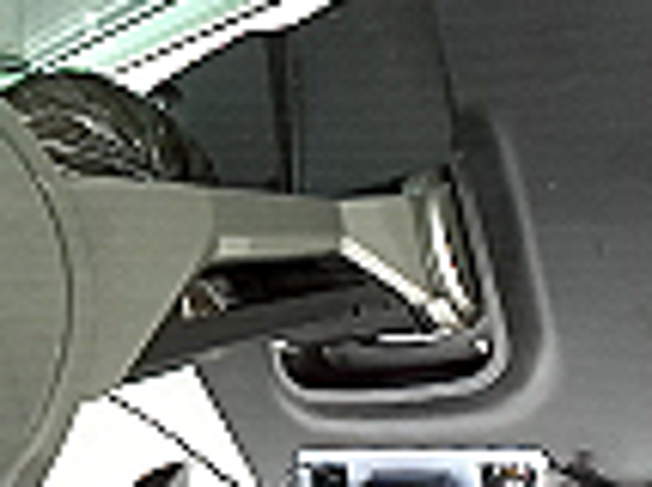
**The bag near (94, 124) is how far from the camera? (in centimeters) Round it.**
39 centimeters

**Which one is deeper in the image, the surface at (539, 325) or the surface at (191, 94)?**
The surface at (191, 94)

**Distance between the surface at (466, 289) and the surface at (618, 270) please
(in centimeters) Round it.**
12 centimeters

